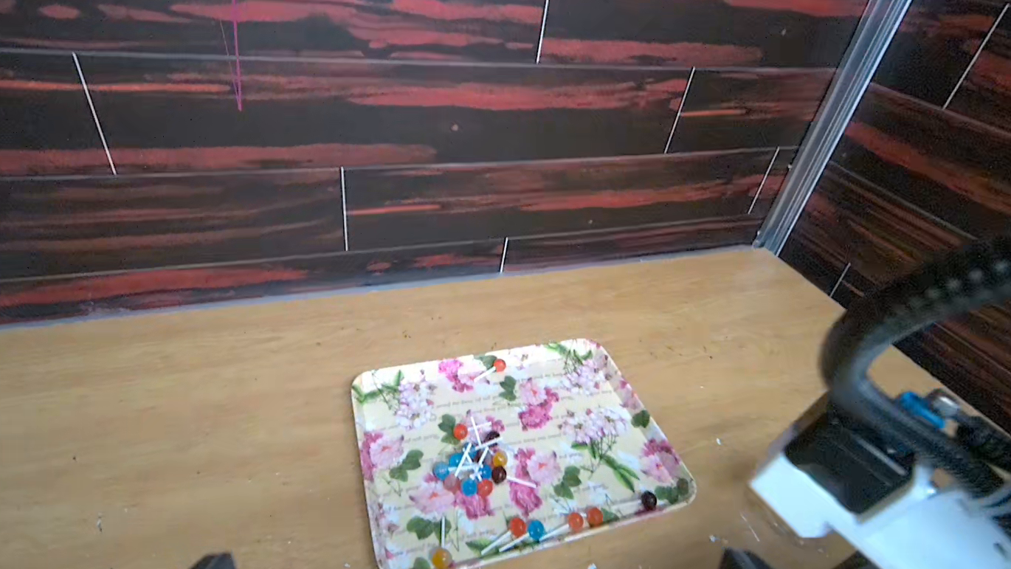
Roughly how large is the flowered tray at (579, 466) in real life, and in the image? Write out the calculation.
True span ≈ 29.3 cm
Opposite edges: (364, 482), (651, 418)
Span in pixels = √((651 − 364)² + (482 − 418)²) = 294 px
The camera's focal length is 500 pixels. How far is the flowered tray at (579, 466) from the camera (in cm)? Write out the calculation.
Depth = focal length × true span ÷ span in pixels = 500 × 29.3 ÷ 294 = 49.8 cm
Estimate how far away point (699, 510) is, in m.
0.46
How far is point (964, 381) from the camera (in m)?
0.64
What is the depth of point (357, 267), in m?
0.64
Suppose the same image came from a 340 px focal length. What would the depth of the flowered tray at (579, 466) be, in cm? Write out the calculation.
Depth = focal length × true span ÷ span in pixels = 340 × 29.3 ÷ 294 = 33.9 cm
